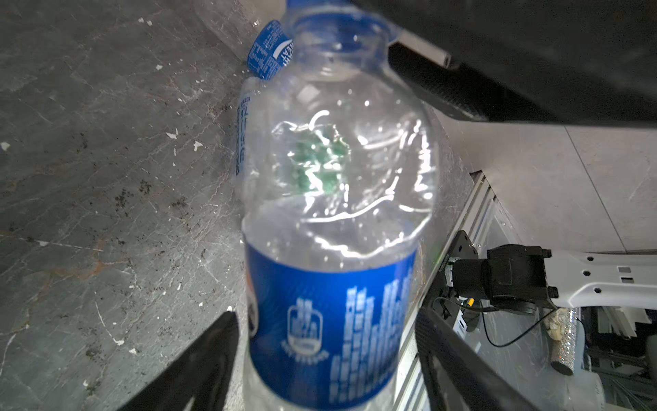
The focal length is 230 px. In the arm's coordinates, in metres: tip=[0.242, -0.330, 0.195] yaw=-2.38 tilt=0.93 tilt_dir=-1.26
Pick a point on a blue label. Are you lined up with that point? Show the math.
Blue label: at (270, 54)
Going straight down, the gripper lands at: (237, 300)
Offset right in the picture ~ -0.006 m, ignoring height (the point only appears right of the landing spot because of the viewpoint)
Offset up in the picture ~ 0.253 m
Picture right, in the arm's axes = (cos(yaw), sin(yaw)) = (cos(-2.38), sin(-2.38)) = (-0.724, -0.690)
Picture up, in the arm's axes = (-sin(yaw), cos(yaw)) = (0.690, -0.724)
Move = offset right * picture right + offset up * picture up = -0.006 * (-0.724, -0.690) + 0.253 * (0.690, -0.724) = (0.179, -0.179) m
Target = tip + move = (0.242, -0.330) + (0.179, -0.179) = (0.421, -0.509) m
Length of the move = sqrt(0.179**2 + (-0.179)**2) = 0.253 m
Lined up (within 0.02 m)? 0.253 >= 0.02, so no
